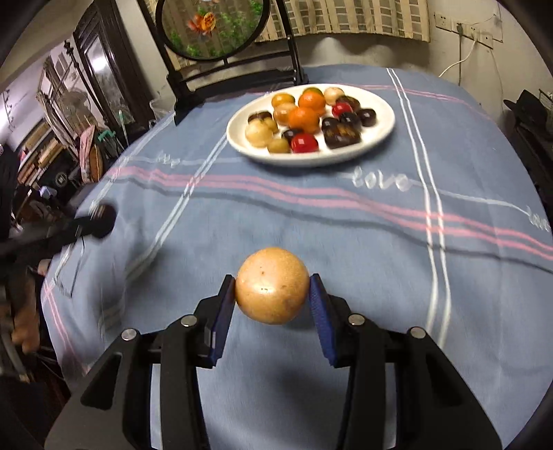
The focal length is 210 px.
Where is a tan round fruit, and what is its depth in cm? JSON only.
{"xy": [273, 278], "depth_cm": 11.1}
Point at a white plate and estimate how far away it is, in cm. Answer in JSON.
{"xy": [383, 108], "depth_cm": 25.7}
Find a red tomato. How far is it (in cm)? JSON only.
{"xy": [304, 143], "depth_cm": 23.4}
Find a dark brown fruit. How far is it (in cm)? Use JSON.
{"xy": [338, 136], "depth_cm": 23.1}
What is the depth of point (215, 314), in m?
0.081
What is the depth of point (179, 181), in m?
0.312
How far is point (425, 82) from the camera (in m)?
0.317
